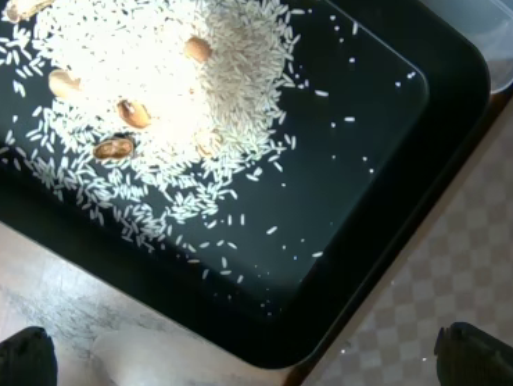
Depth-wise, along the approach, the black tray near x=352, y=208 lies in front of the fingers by 0.154 m.
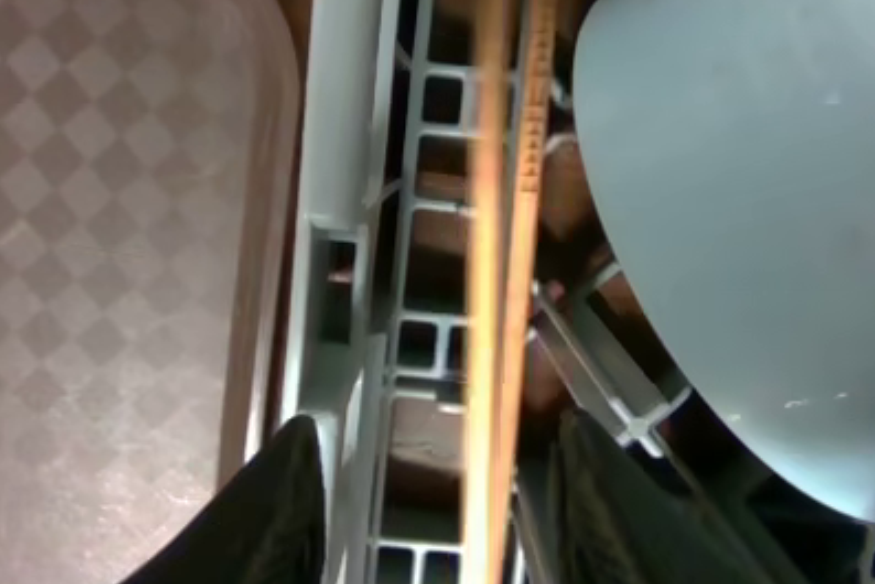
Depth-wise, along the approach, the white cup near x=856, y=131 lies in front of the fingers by 0.021 m.
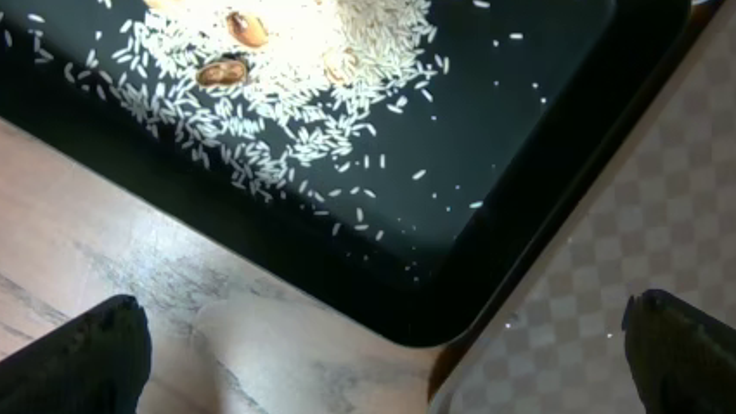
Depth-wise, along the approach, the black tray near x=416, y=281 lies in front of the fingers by 0.132 m.
